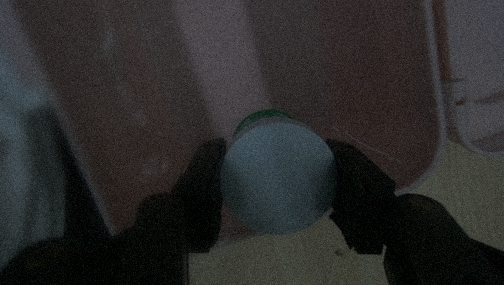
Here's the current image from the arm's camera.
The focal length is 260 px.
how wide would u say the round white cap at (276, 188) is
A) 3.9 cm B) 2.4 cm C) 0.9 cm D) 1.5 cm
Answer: A)
